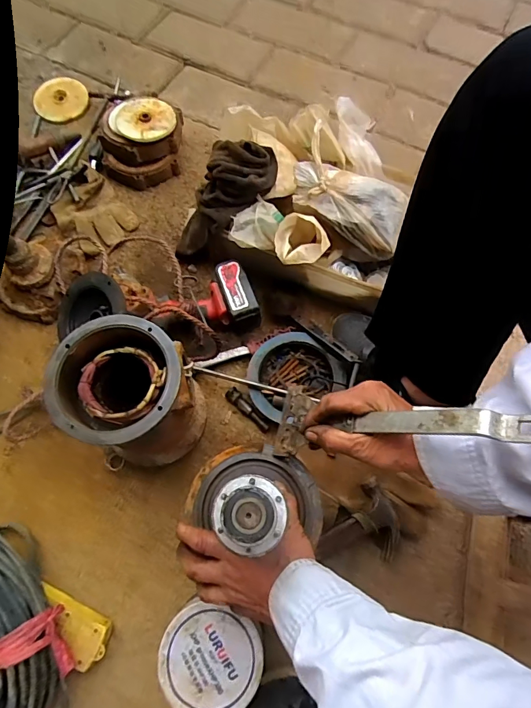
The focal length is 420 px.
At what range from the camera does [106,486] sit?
2.044 ft

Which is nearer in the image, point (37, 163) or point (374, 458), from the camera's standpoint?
point (374, 458)

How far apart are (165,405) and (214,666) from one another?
0.303 meters

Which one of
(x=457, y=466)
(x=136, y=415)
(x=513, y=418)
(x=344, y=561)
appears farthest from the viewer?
(x=344, y=561)

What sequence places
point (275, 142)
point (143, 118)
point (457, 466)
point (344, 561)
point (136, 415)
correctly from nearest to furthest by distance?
point (457, 466) < point (136, 415) < point (344, 561) < point (275, 142) < point (143, 118)

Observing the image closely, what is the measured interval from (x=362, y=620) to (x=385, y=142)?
83.9 cm

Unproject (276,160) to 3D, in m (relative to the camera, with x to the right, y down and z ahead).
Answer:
(0.017, -0.294, 0.639)

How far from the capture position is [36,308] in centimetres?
69.6

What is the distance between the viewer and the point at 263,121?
67.2 cm

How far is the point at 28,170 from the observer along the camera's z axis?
2.683ft

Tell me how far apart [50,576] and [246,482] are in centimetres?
42.1

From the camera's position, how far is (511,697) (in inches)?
9.57

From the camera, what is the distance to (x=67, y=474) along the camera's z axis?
0.626 meters

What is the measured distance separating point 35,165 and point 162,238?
1.059ft

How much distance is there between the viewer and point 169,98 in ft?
2.969

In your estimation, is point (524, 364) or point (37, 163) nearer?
point (524, 364)

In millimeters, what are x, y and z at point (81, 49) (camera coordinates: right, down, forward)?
(-422, -697, 964)

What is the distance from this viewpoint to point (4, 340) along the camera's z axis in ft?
2.301

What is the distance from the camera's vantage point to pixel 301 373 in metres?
0.670

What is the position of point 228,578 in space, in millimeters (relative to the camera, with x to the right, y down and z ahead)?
(-35, 211, 397)

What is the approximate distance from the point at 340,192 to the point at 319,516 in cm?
44.7

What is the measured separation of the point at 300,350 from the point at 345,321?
0.084m

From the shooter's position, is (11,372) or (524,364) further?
(11,372)
